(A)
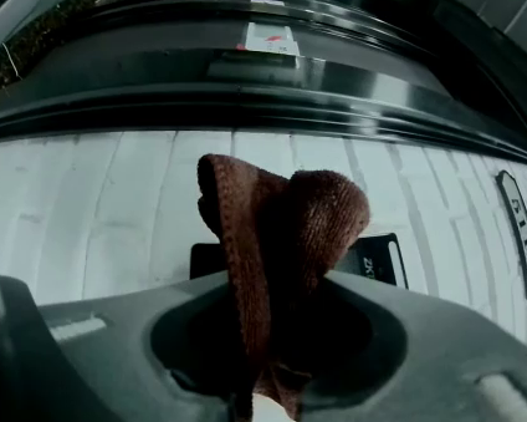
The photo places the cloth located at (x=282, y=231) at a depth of 9 centimetres.
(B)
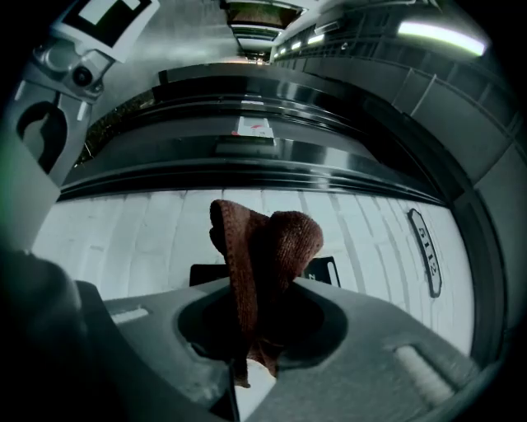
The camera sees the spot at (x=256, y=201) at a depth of 19 centimetres.
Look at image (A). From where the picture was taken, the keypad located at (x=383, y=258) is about 13 centimetres away.
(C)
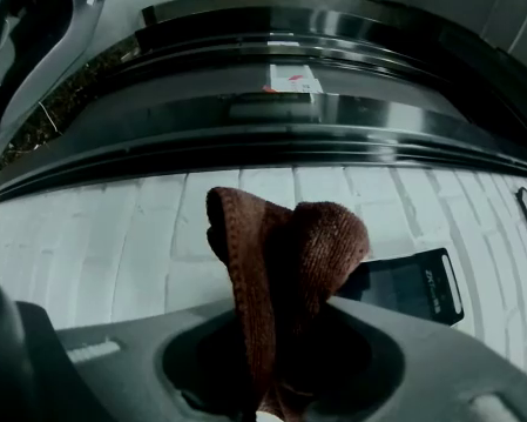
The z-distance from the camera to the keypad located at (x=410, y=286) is 11 centimetres.
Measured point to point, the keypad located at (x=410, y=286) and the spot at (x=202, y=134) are 25 centimetres apart.
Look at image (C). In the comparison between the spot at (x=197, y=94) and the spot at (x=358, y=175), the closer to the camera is the spot at (x=358, y=175).
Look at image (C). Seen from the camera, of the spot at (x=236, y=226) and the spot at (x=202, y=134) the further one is the spot at (x=202, y=134).
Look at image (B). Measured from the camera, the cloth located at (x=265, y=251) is 8 centimetres away.
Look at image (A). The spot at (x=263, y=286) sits 8 centimetres from the camera.
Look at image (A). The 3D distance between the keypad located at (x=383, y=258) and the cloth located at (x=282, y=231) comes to 10 centimetres.
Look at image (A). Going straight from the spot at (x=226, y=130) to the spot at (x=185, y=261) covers 13 centimetres.
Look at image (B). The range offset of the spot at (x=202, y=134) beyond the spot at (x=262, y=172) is 45 centimetres.
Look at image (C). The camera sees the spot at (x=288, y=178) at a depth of 19 centimetres.
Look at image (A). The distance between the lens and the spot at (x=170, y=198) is 16 centimetres.
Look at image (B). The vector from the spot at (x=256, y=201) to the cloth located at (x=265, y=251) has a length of 12 centimetres.
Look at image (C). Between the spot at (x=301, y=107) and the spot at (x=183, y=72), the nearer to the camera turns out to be the spot at (x=301, y=107).
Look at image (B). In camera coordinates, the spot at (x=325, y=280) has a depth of 12 centimetres.
